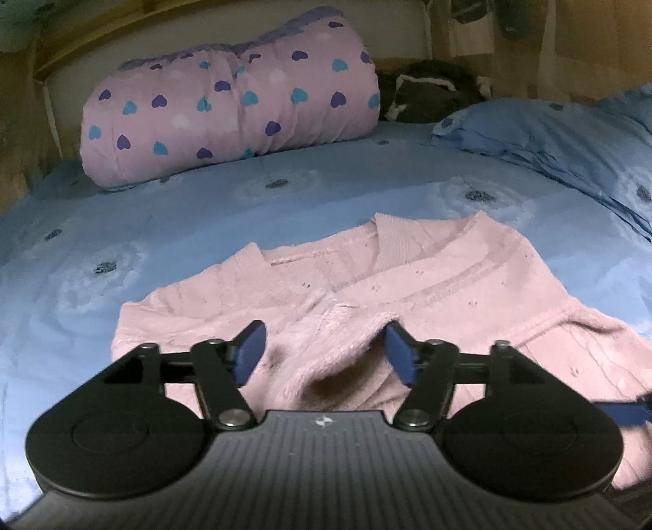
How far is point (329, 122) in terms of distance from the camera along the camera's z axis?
746 mm

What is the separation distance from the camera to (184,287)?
30.9 cm

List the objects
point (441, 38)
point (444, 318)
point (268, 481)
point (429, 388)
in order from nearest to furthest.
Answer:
point (268, 481) → point (429, 388) → point (444, 318) → point (441, 38)

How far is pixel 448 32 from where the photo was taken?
3.360 feet

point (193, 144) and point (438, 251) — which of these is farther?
point (193, 144)

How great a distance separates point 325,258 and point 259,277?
0.077 metres

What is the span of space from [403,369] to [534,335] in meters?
0.174

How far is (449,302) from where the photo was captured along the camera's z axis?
253 millimetres

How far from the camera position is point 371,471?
45 millimetres

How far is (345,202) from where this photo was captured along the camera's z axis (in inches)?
17.73

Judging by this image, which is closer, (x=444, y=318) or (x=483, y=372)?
(x=483, y=372)

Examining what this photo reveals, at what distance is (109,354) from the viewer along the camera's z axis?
0.240 meters

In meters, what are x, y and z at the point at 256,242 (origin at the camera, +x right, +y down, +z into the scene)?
(-0.089, -0.018, 0.385)

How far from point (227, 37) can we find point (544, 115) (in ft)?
3.979

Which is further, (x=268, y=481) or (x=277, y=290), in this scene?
(x=277, y=290)

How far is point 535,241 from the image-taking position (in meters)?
0.323

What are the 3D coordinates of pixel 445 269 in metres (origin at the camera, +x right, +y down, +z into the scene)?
(0.120, 0.013, 0.292)

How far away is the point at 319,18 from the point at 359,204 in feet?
2.312

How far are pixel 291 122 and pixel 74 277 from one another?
60.4cm

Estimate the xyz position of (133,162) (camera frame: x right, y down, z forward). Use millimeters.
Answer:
(-510, -250, 664)

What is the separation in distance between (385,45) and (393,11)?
194mm

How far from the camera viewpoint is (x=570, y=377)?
16.4 centimetres

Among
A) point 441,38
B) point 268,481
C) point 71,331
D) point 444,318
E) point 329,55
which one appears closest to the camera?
point 268,481
